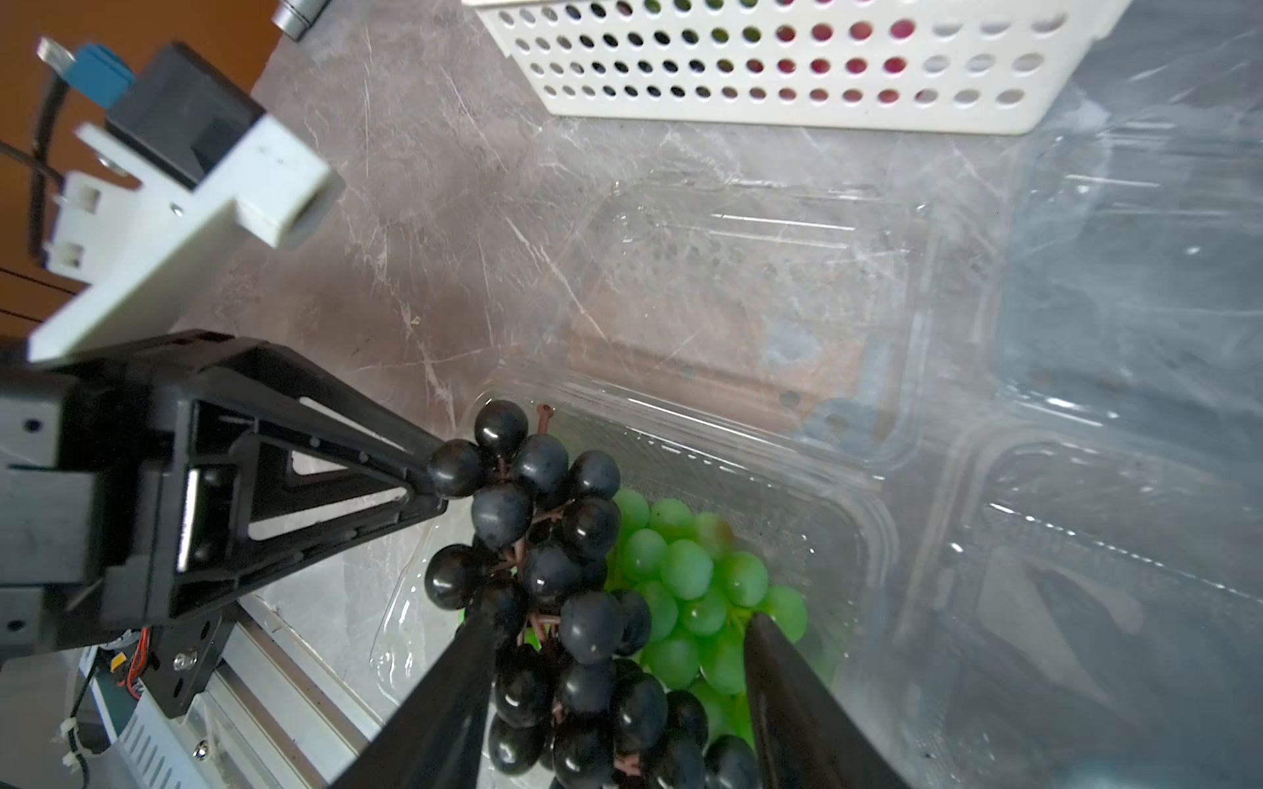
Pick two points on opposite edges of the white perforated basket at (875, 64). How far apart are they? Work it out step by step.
Physical size ≈ 26.6 cm
Edge pixels: (520, 66), (1075, 66)
Apparent size = 1075 − 520 = 555 px
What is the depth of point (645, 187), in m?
0.27
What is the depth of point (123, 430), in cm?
11.9
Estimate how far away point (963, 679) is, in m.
0.16
